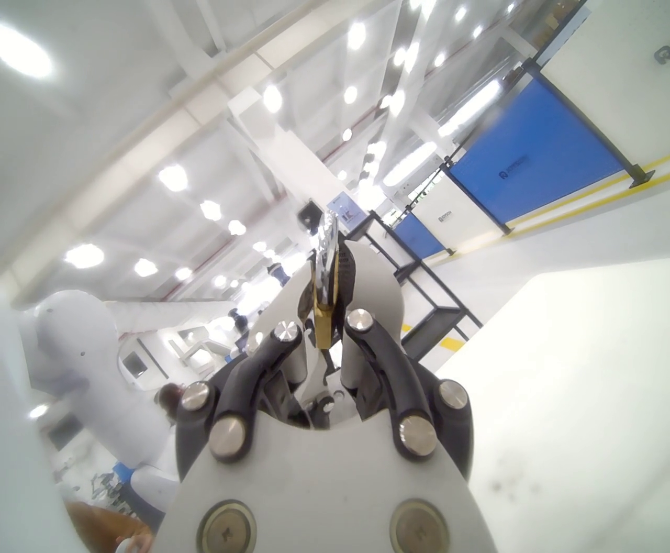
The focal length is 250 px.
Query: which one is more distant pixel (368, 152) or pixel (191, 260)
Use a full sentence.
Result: In terms of distance to the camera, between pixel (368, 152) and pixel (191, 260) the larger belongs to pixel (368, 152).
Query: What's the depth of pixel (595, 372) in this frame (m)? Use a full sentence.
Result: Measured from the camera, pixel (595, 372) is 0.30m away.
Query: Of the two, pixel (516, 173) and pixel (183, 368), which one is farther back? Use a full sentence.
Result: For pixel (516, 173) versus pixel (183, 368), the deeper object is pixel (183, 368).
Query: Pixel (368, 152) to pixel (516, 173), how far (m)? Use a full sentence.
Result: The distance separating pixel (368, 152) and pixel (516, 173) is roughly 3.77m.
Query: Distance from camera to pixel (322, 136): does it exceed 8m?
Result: No.
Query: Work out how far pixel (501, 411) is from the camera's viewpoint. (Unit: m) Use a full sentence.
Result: The distance between the lens and pixel (501, 411) is 0.37m.
